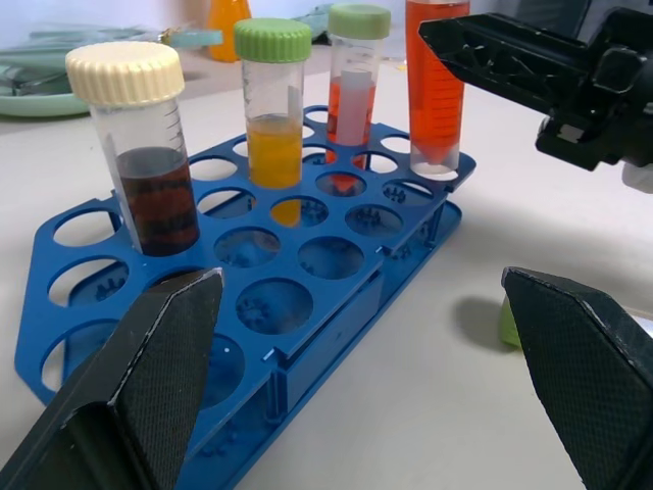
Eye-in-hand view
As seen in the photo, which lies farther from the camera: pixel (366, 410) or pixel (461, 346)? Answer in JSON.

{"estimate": "pixel (461, 346)"}

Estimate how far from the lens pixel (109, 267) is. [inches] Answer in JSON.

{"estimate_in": 8.4}

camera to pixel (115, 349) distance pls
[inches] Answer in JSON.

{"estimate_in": 2.5}

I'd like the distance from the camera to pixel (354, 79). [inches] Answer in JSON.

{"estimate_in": 9.3}

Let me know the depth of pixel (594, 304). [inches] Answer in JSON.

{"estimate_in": 2.8}

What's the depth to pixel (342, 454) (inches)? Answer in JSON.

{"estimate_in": 5.9}

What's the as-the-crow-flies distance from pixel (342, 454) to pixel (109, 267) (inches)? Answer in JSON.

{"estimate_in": 6.0}

